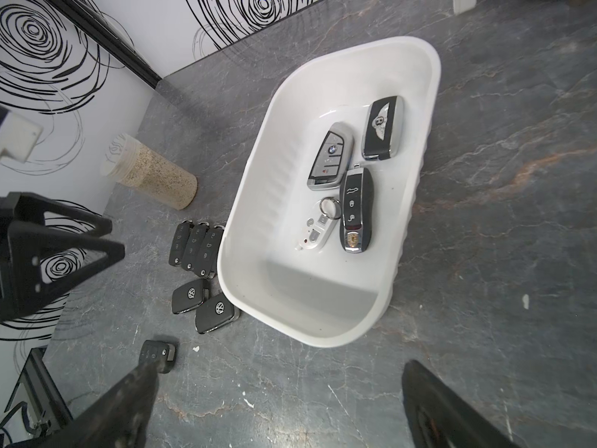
Question: Hit the black flip key located at 191,294 from its left side, as seen in the image: would it move toward the picture's middle?
Answer: Yes.

Question: If one person said the long black chrome-tipped car key located at 358,187 is left of the black flip key located at 191,294 and another said the black flip key located at 191,294 is left of the long black chrome-tipped car key located at 358,187, which claim would be right, the second claim or the first claim?
Answer: The second claim.

